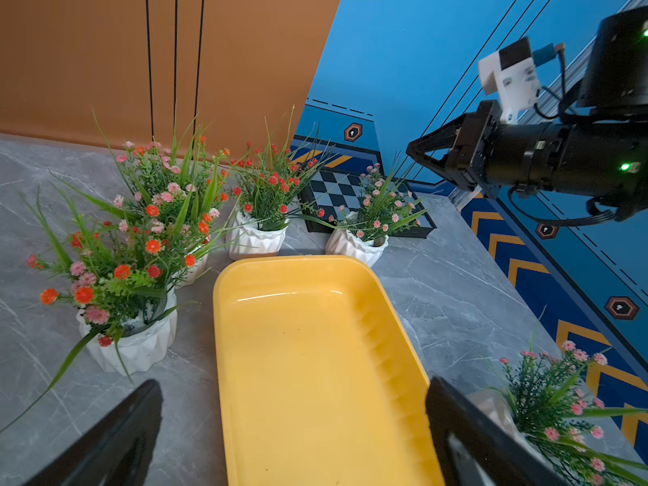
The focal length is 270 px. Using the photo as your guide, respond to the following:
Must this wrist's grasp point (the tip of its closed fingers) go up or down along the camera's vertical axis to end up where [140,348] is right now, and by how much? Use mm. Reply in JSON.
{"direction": "down", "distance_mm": 47}

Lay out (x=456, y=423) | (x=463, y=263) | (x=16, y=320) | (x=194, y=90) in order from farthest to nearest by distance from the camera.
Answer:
(x=463, y=263)
(x=194, y=90)
(x=16, y=320)
(x=456, y=423)

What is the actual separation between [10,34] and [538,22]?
2.908 feet

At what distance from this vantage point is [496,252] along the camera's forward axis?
0.835 m

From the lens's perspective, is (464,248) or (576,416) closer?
(576,416)

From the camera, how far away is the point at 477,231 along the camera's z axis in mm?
882

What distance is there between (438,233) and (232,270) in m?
0.560

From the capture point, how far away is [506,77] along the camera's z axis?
308mm

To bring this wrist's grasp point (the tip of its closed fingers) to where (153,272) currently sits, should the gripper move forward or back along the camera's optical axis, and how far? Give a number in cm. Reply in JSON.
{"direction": "forward", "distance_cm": 11.0}

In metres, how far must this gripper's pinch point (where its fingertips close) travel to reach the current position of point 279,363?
0.285

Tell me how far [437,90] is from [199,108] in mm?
497

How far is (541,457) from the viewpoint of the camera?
0.348 metres

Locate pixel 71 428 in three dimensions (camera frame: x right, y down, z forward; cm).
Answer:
(-24.3, 16.7, 23.8)

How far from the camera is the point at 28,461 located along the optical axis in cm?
21.5

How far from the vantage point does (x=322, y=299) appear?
0.442 metres

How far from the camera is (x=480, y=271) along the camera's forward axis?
697mm

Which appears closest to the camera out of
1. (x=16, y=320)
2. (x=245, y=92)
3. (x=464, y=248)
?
(x=16, y=320)

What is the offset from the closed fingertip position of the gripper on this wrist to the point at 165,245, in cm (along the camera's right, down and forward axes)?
(-11.8, -4.7, 11.1)

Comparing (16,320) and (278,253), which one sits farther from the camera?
(278,253)

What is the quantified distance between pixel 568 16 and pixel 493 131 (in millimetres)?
519

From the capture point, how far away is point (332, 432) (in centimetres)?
33.8

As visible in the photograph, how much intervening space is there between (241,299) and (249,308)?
0.055 ft

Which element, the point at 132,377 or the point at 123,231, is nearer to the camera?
the point at 123,231

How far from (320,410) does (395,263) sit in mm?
322

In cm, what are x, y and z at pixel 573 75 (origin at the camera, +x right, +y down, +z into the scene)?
(55.8, -35.4, 67.3)

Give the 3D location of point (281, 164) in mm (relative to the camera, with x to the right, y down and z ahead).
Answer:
(-59, -99, 358)

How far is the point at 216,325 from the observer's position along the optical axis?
28.4 centimetres
